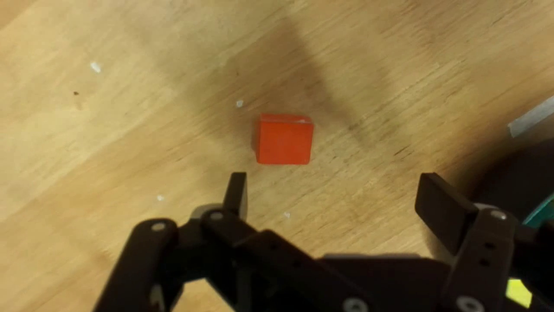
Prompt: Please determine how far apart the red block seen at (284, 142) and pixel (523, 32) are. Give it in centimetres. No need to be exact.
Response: 17 cm

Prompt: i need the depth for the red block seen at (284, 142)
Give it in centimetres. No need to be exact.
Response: 19 cm

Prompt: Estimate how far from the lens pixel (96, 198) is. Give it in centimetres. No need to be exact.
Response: 21 cm

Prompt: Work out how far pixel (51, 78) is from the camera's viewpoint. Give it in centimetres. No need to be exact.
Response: 18 cm

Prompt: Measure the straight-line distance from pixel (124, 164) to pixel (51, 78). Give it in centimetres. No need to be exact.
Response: 6 cm

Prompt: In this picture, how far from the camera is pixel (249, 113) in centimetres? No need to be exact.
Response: 20 cm

